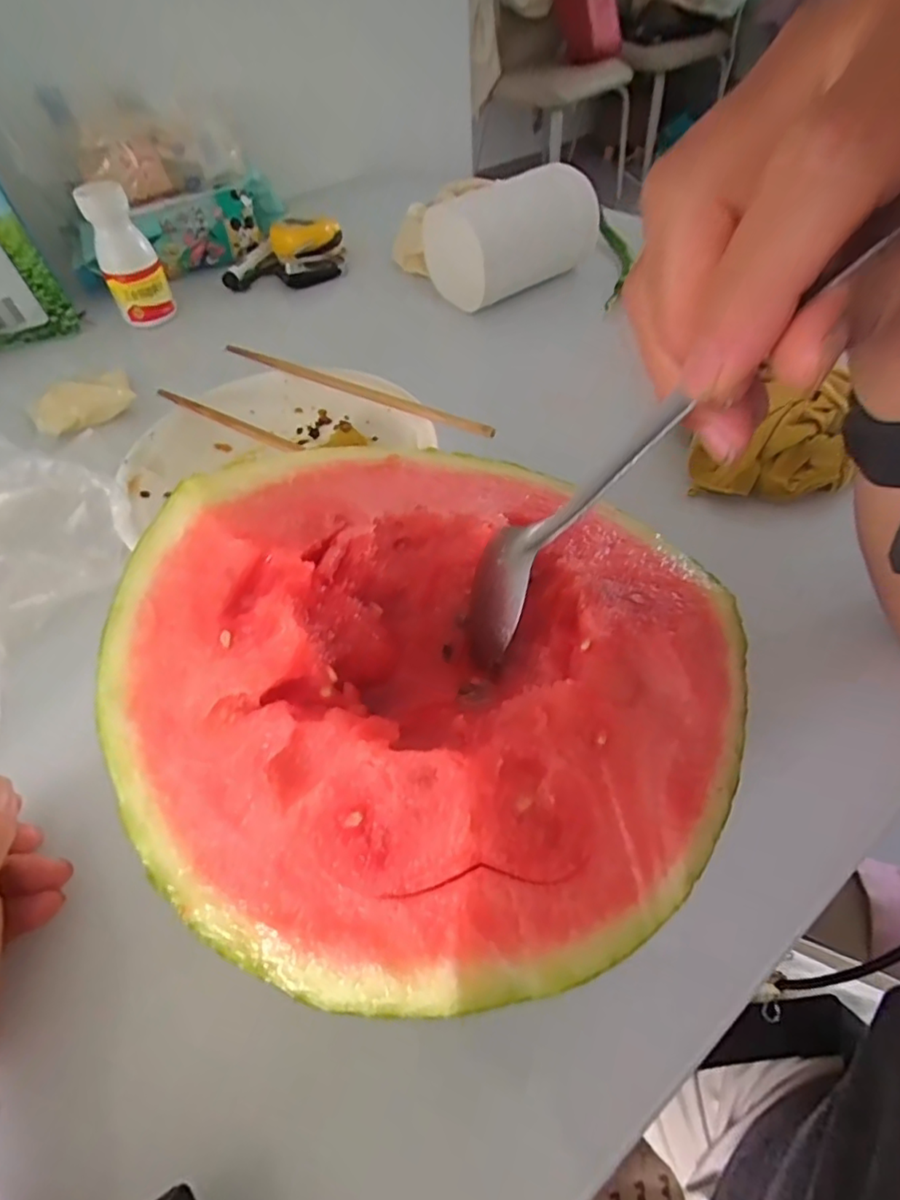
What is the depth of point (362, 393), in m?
0.415
